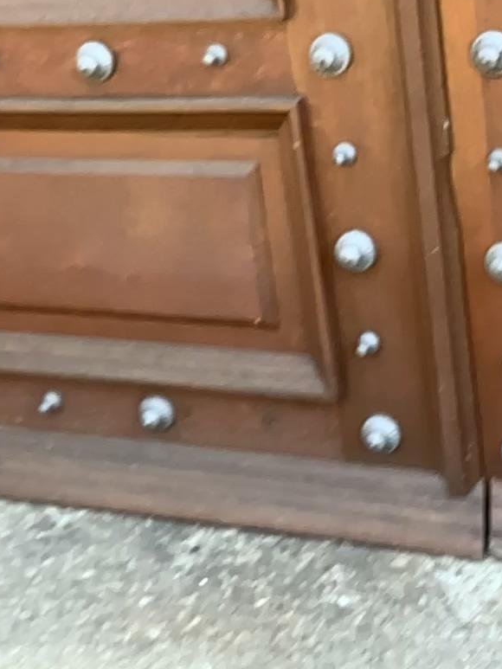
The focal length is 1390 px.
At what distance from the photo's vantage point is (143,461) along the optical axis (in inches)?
90.5

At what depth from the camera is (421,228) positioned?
6.25 ft

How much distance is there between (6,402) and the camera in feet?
7.93

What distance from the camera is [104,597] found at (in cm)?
211

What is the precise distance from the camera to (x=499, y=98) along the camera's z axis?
5.85ft

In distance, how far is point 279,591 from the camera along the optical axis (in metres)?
2.06

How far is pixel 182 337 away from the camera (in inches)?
86.6

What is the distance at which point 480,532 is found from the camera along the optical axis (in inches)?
80.8

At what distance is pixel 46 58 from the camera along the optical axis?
2084 mm
